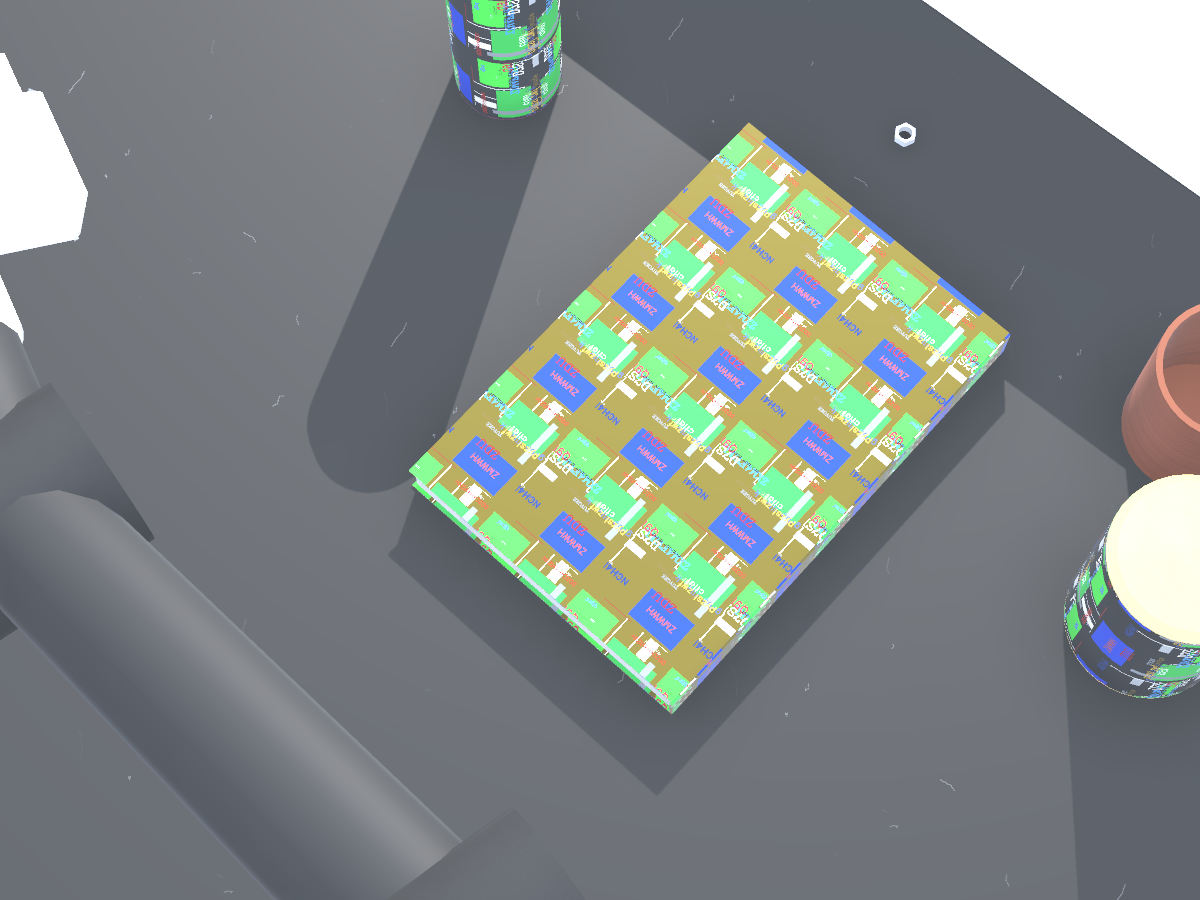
> What is the true 3D distance from the nut at 907,129 to the book at 709,415? Tell me briefly.
Estimated: 18.6 centimeters.
> Depth estimate for the nut at 907,129, please. Tell me briefly.
Depth: 122.4 centimeters.
> How far does the camera sit from the book at 709,415? Tell me briefly.
It's roughly 115.5 centimeters from the lens.
> distance camera the surface at 26,656
Tell me briefly.
It's roughly 114.3 centimeters from the lens.
> Please compute the straight-line distance between the surface at 66,692 and the surface at 346,553. Tell me briefly.
Just about 14.2 centimeters.
> The surface at 692,521 to the surface at 1165,390, how far? Tell me briefly.
Somewhere around 21.9 centimeters.
